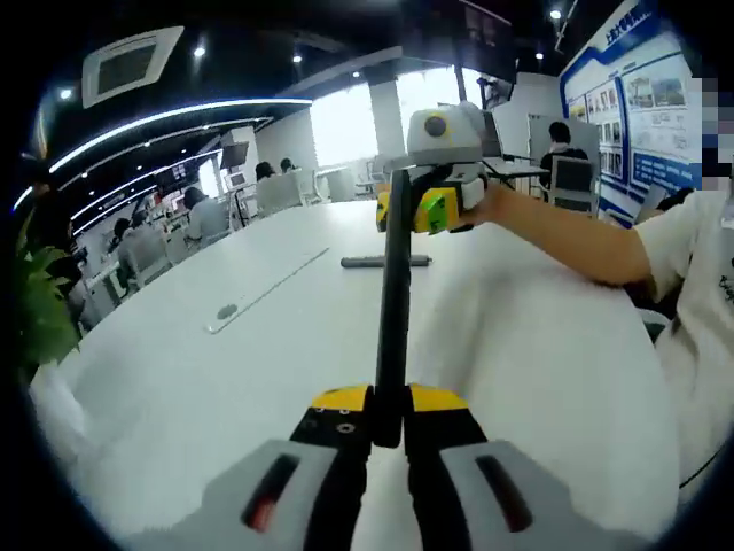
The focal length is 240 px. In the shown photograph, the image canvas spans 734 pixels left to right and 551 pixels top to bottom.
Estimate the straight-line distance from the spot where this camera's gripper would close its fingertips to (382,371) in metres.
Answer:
0.02

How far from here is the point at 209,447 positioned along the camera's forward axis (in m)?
0.13

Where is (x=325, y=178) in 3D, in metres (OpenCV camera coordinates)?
(-1.098, -1.903, 4.221)

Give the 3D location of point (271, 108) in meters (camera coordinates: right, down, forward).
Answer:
(-2.595, -3.951, 4.125)

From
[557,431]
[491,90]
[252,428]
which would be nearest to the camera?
[557,431]

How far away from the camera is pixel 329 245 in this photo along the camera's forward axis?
0.52 metres

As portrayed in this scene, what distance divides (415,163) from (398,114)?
4749 millimetres

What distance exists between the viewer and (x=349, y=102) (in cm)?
405.5

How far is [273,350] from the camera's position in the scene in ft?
0.81

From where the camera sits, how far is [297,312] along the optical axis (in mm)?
310

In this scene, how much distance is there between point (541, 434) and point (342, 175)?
15.449 ft

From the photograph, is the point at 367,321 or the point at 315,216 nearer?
the point at 367,321

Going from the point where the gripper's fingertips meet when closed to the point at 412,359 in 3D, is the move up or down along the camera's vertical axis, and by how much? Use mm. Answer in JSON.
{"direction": "down", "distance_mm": 26}

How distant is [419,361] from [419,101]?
15.906 ft

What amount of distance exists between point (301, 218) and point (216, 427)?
0.76 meters

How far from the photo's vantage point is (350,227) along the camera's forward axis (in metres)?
0.61

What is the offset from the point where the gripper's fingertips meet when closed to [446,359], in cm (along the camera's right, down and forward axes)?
(6.3, 2.6, 8.9)

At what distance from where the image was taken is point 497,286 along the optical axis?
11.99 inches

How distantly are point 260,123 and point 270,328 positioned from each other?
6.81m

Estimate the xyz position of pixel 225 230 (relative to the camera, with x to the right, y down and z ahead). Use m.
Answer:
(-1.597, -0.493, 2.036)

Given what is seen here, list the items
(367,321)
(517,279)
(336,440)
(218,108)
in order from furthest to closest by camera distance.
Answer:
(218,108)
(517,279)
(367,321)
(336,440)

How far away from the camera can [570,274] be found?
29.7 centimetres

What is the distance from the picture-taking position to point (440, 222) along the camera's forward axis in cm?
16.0

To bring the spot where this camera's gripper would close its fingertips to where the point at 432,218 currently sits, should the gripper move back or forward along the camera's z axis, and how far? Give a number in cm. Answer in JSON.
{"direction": "forward", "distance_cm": 2.9}

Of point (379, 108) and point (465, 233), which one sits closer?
point (465, 233)

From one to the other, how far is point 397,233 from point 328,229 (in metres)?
0.53

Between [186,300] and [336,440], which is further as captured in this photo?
[186,300]
